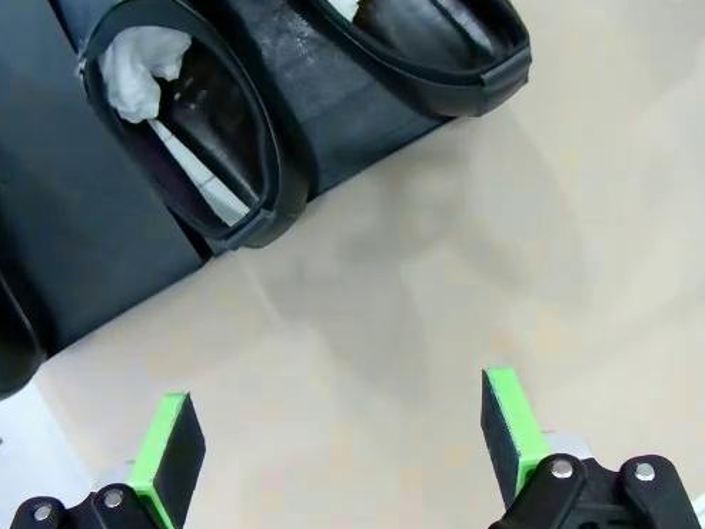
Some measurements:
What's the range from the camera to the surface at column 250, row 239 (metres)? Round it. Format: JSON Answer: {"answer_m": 0.23}
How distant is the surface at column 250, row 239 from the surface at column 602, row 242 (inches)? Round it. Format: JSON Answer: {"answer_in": 10}
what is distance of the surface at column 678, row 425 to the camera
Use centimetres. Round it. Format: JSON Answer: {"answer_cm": 35}
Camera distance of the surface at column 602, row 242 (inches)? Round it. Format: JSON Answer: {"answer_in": 14}
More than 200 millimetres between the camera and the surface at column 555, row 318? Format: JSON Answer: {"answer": true}
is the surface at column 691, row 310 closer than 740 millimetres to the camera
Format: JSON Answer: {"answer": true}
